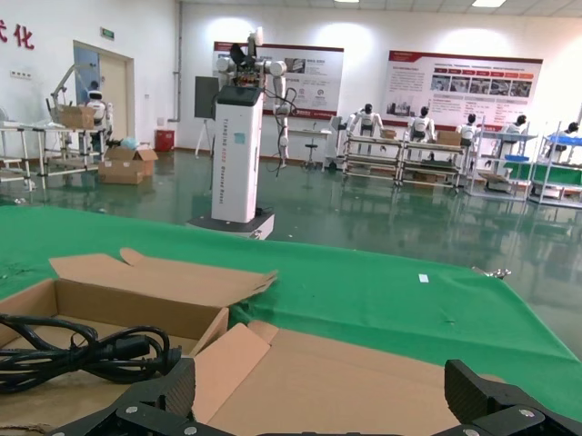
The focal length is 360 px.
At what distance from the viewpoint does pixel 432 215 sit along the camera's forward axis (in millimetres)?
4266

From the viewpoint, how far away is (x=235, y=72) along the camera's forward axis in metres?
2.535

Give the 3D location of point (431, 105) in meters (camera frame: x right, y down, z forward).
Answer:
(2.380, -1.968, 6.092)

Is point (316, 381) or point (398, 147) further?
point (398, 147)

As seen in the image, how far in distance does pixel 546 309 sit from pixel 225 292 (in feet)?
8.263

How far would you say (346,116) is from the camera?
6383mm

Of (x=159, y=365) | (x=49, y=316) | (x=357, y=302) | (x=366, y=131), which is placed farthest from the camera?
(x=366, y=131)

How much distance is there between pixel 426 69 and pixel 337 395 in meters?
6.606

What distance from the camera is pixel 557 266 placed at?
300.7 cm

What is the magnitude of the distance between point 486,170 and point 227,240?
5862 millimetres

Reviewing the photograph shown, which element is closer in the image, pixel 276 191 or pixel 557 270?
pixel 557 270

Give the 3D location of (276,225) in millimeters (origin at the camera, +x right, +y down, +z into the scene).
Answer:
(-158, 55, 3504)

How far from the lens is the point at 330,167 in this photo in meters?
6.475

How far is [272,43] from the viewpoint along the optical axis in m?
6.361

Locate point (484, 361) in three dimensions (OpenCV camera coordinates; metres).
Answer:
(0.245, 0.182, 0.451)

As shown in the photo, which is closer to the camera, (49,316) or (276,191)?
(49,316)

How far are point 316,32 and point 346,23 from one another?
529 millimetres

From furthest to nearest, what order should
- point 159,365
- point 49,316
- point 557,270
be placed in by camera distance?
point 557,270 > point 49,316 > point 159,365

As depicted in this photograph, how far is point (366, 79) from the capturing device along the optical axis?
6240 millimetres

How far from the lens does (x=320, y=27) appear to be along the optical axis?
6.152m

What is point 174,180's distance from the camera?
5.109m

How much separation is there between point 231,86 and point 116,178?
9.947ft

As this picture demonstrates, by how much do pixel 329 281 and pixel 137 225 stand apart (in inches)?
19.86
